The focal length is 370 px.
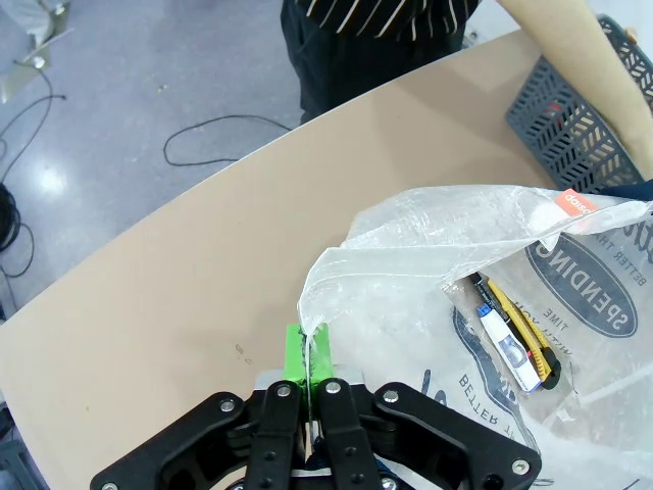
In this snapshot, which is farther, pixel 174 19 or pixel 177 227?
pixel 174 19

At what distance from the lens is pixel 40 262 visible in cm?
124.2

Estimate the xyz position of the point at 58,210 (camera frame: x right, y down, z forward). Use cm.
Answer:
(-119.9, -23.0, 128.2)

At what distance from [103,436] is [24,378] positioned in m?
0.131

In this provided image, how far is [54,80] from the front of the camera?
1.397 metres

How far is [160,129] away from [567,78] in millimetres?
1506

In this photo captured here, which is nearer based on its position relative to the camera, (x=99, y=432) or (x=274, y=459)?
(x=274, y=459)

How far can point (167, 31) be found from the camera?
1.476 m

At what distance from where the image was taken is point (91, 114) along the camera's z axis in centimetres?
136.6

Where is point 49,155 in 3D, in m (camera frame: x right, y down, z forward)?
(-1.345, -0.510, 1.324)

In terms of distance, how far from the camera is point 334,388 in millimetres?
110

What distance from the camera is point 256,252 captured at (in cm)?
35.8

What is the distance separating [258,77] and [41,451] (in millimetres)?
1528

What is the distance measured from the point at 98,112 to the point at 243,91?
0.714 m

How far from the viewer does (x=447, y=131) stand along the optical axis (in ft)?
1.310

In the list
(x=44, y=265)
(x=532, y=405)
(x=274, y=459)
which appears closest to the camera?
(x=274, y=459)

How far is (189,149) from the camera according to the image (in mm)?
1344
